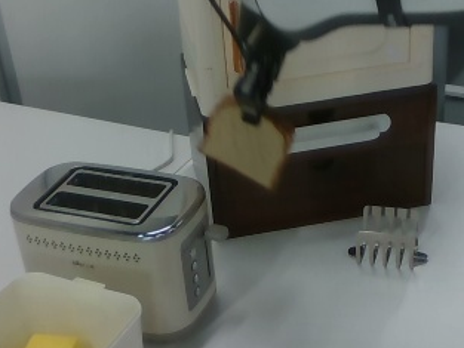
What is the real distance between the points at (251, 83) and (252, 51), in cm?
3.6
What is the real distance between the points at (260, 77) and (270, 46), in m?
0.045
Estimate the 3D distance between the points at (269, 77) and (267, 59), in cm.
3.3
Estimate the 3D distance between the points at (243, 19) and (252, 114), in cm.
13.7
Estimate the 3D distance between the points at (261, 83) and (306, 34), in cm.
22.4
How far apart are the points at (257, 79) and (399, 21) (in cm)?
29.6
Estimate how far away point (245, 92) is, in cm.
100.7
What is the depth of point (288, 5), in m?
0.796
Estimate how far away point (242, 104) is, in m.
1.056
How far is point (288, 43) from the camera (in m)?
0.988
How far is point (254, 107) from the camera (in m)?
1.040
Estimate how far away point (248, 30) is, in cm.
98.4
